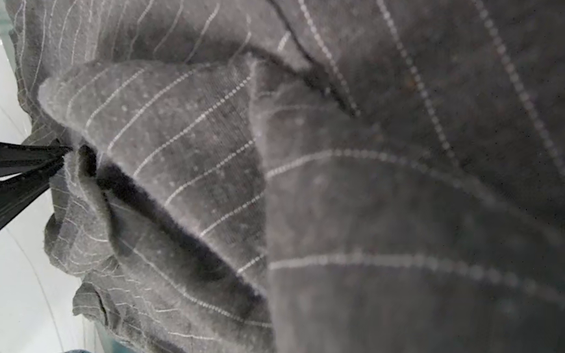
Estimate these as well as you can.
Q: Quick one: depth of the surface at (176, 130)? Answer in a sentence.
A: The surface at (176, 130) appears at a camera distance of 4.7 inches.
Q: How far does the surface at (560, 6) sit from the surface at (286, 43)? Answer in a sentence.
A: Between the surface at (286, 43) and the surface at (560, 6), the distance is 2.1 inches.
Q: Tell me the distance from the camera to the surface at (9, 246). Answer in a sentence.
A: Looking through the camera, the surface at (9, 246) is about 28.6 inches away.
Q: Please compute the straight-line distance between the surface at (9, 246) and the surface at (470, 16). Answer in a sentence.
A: A straight line from the surface at (9, 246) to the surface at (470, 16) would be 31.6 inches long.
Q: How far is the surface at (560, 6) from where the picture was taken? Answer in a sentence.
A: From where the picture was taken, the surface at (560, 6) is about 1.8 inches away.
